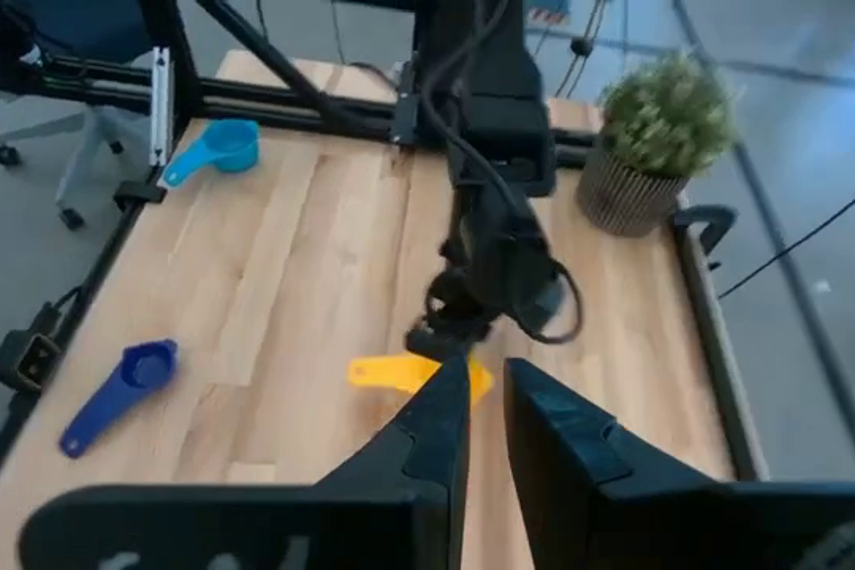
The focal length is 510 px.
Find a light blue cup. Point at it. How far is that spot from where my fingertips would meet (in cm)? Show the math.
Where the fingertips would meet: at (490, 375), depth ~ 10.9 cm
Light blue cup: at (227, 148), depth ~ 69.9 cm
Forward = object depth - fingertip depth = 69.9 - 10.9 = 59.0 cm
Right of the fingertips ~ -30.3 cm
Down from the fingertips ~ -21.0 cm
Total distance = sqrt(forward**2 + right**2 + down**2) = sqrt(59.0**2 + (-30.3)**2 + (-21.0)**2) = 69.6 cm
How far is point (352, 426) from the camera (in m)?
0.53
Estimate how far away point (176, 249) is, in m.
0.63
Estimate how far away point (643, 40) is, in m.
2.98
